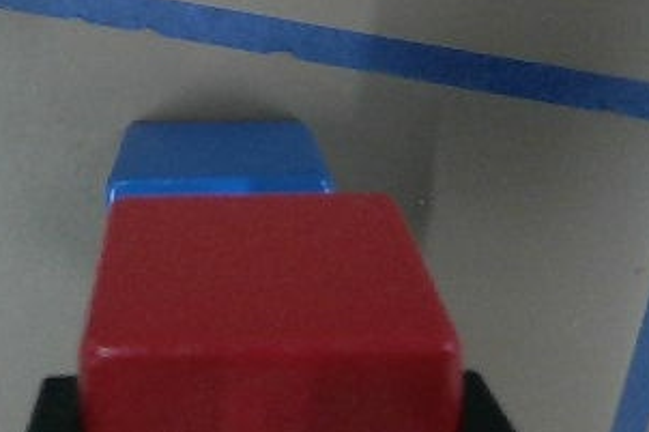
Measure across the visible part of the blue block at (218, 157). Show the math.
True span ≈ 4.8 cm
Edge pixels: (115, 163), (319, 153)
Apparent span = √((319 − 115)² + (163 − 153)²) = 204 px
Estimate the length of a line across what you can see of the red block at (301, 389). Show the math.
True span ≈ 5.0 cm
Edge pixels: (82, 389), (458, 389)
Apparent span = 458 − 82 = 376 px
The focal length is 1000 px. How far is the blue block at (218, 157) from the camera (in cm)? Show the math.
Depth = focal length × true span ÷ apparent span = 1000 × 4.8 ÷ 204 = 23.5 cm
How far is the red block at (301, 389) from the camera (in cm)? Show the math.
Depth = focal length × true span ÷ apparent span = 1000 × 5.0 ÷ 376 = 13.3 cm
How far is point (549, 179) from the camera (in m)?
0.264
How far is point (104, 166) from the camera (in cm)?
26.6
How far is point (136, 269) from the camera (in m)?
0.153
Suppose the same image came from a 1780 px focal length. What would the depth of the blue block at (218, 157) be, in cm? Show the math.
Depth = focal length × true span ÷ apparent span = 1780 × 4.8 ÷ 204 = 41.9 cm
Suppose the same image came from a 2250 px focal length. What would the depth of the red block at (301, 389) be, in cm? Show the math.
Depth = focal length × true span ÷ apparent span = 2250 × 5.0 ÷ 376 = 29.9 cm
